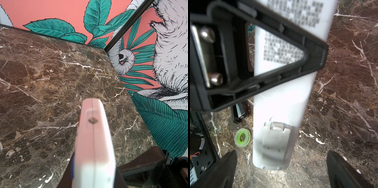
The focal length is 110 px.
Need to align with the remote control at (283, 104): what's my horizontal and vertical correction? Measure in inches.
0.1 inches to the right, then 1.7 inches up

What is the forward (approach-axis) distance from the jaw tips to the grey cover at (274, 143)? Measure in inches.
0.5 inches

Give the horizontal offset in the image from the fingertips to the grey cover at (274, 143). Measure in inches.
0.2 inches to the left

Would the hand remain short of the remote control at (283, 104) following a 1 inch forward move along its axis?
No

